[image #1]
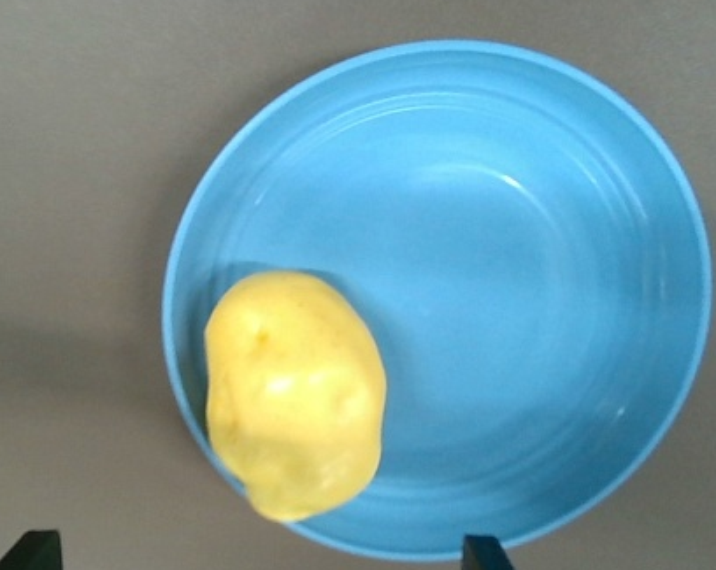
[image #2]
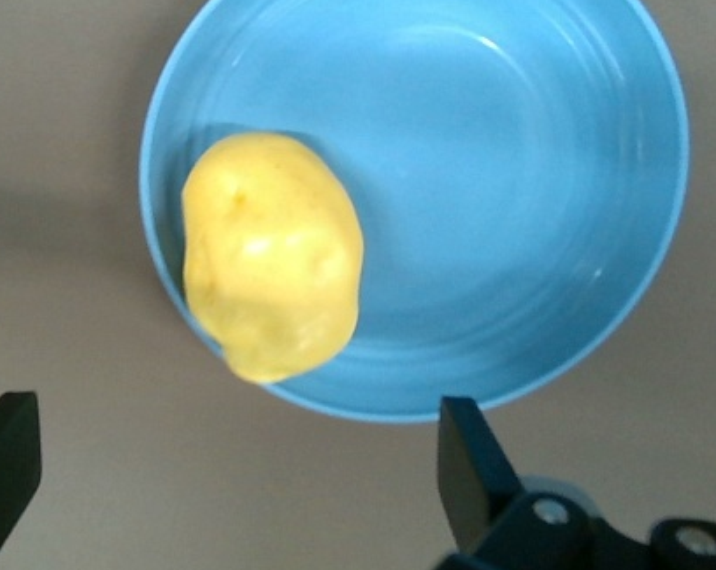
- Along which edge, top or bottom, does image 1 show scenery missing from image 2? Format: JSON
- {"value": "top"}
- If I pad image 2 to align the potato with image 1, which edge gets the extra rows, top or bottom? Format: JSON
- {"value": "top"}
